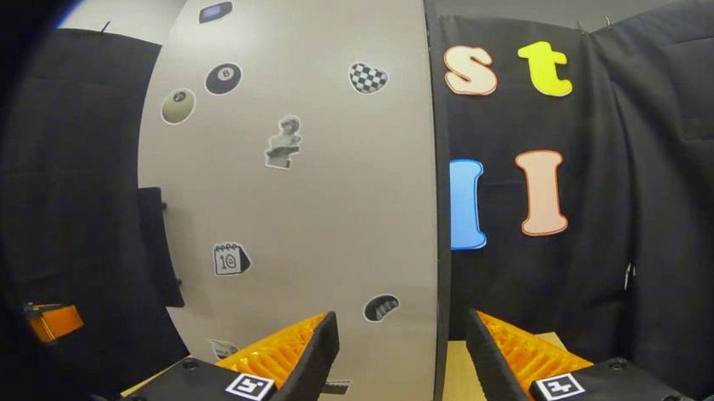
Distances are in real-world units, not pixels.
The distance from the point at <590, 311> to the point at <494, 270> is 40.8 cm.
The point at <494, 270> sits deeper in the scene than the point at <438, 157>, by 46.7 cm.
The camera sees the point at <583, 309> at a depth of 61.3 cm.
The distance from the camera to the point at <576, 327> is 61.6 cm.
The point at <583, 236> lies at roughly 65.7 cm from the camera.
